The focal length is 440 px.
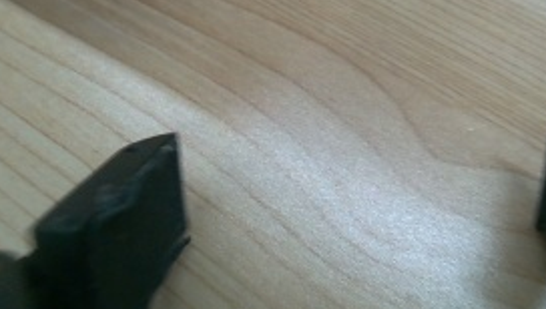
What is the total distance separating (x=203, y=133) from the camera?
0.114 meters

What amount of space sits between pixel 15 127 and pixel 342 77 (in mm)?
86

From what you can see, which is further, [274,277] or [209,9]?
[209,9]

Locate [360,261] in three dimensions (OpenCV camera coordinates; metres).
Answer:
(0.020, 0.024, 0.098)

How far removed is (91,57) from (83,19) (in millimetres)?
14

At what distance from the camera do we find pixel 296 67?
117 mm

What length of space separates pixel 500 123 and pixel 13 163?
0.124 m

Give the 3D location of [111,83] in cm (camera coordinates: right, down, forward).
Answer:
(-4.3, -1.9, 12.2)

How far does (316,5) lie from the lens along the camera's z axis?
4.85 inches

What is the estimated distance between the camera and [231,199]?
107mm

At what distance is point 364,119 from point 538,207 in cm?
4.6

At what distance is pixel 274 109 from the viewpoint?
0.113 m

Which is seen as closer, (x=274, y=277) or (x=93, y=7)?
(x=274, y=277)

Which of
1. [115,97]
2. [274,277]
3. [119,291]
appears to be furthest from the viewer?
[115,97]

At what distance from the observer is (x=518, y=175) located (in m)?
0.100

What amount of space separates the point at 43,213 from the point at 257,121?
2.18 inches

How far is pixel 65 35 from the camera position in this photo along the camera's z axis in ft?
0.423

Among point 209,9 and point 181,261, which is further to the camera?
point 209,9

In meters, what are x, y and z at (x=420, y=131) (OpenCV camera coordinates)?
(0.037, -0.006, 0.107)

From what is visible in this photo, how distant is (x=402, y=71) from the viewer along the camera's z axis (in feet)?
0.371

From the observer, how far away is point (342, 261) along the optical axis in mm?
99

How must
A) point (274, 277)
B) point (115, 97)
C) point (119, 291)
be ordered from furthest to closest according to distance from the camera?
point (115, 97), point (274, 277), point (119, 291)

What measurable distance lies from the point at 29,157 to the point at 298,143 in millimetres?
68
